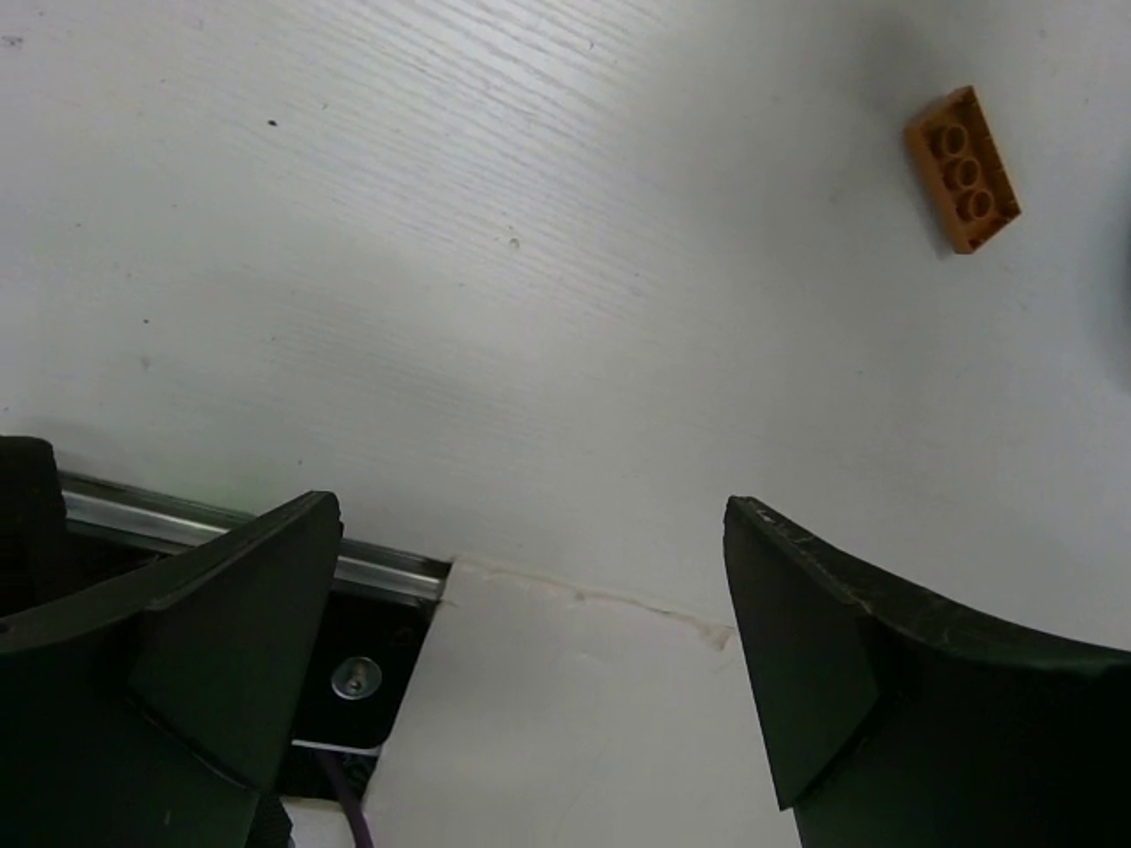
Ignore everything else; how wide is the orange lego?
Around 0.037 m across.
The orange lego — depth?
Maybe 0.301 m.
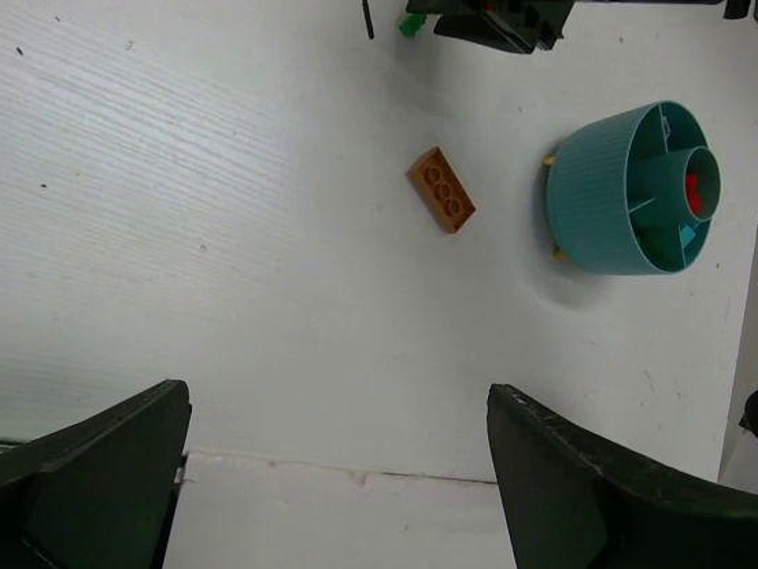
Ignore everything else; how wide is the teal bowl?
Around 0.143 m across.
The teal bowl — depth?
Maybe 0.468 m.
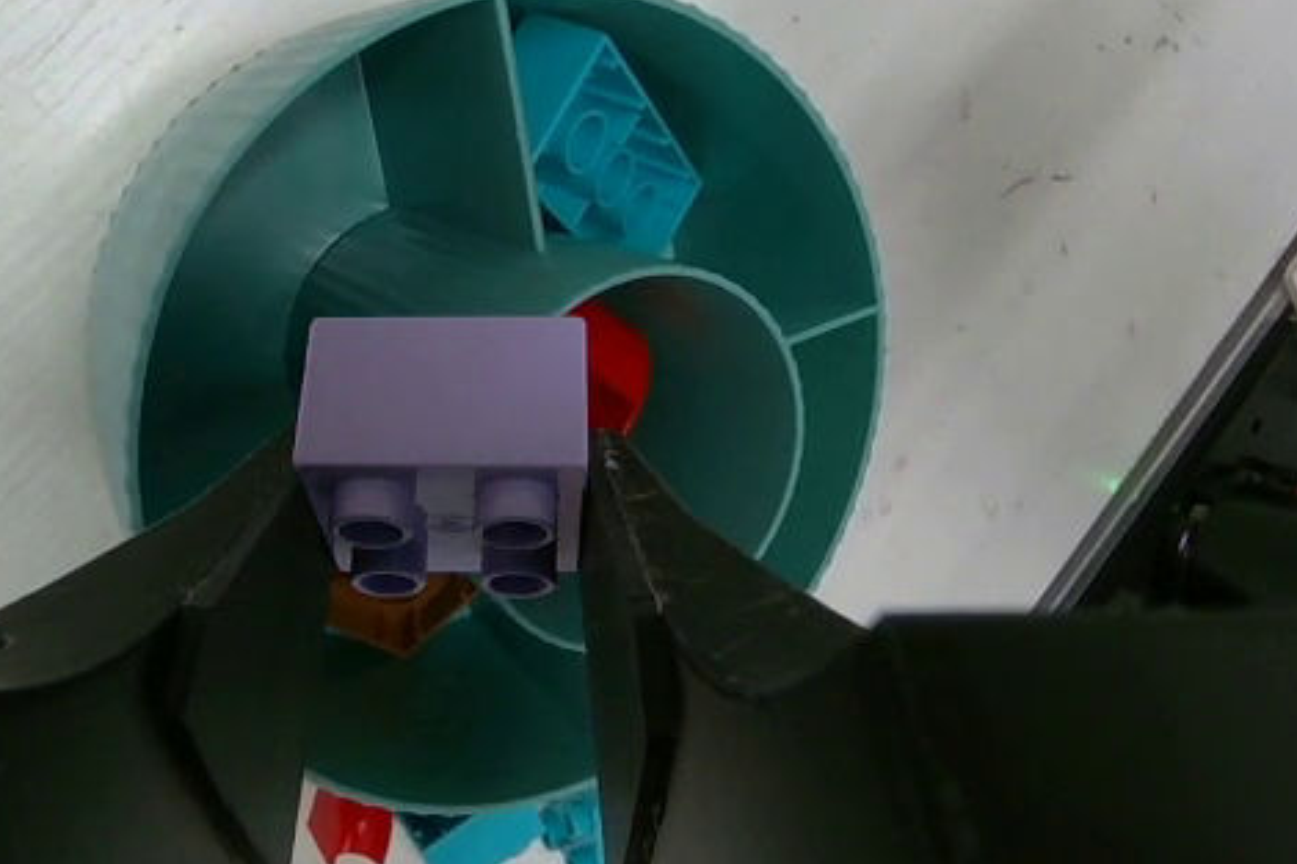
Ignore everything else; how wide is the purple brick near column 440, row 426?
Around 0.031 m across.
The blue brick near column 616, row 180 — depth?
Maybe 0.225 m.
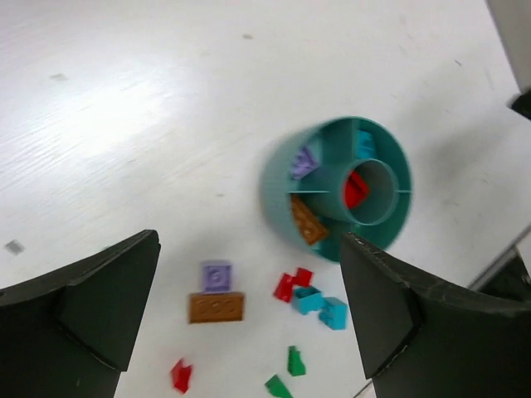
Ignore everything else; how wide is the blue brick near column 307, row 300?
Around 0.038 m across.
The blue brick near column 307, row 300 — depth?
Maybe 0.386 m.
